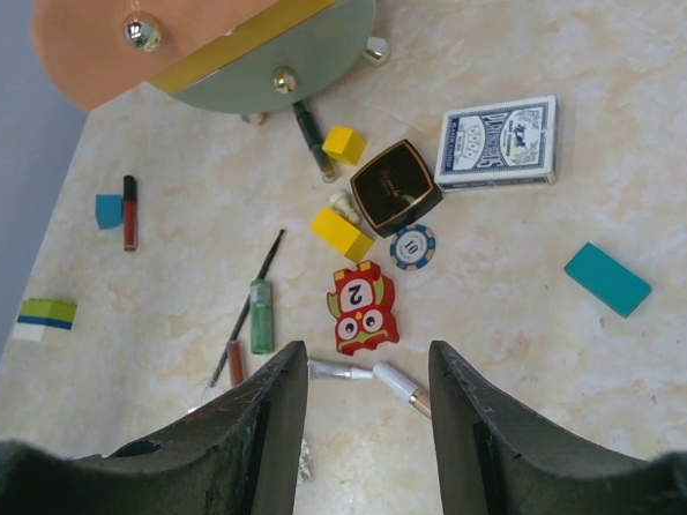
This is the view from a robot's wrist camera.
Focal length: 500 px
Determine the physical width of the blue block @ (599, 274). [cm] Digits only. 2.5
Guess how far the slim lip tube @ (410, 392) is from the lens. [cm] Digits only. 36.8
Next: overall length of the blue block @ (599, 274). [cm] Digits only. 5.0
